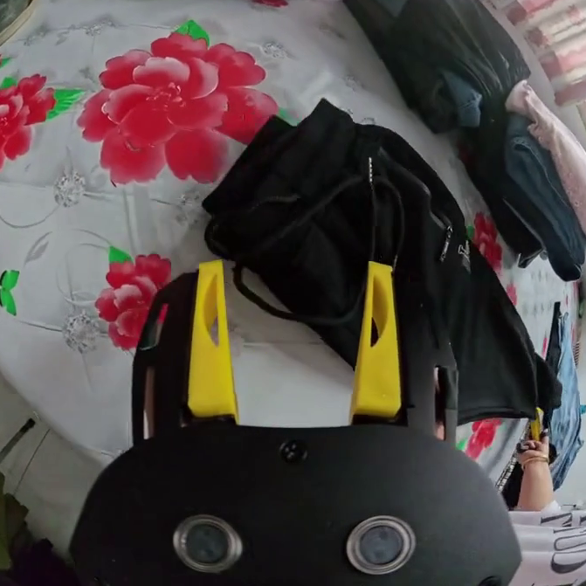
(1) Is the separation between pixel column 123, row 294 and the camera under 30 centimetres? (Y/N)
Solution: Y
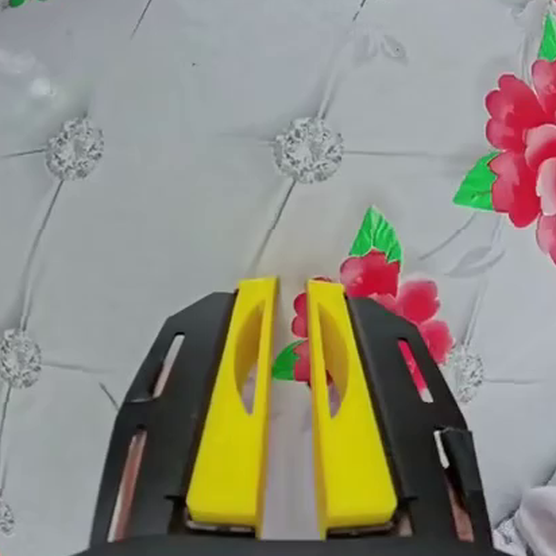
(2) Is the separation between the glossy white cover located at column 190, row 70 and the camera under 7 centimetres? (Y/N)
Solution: N
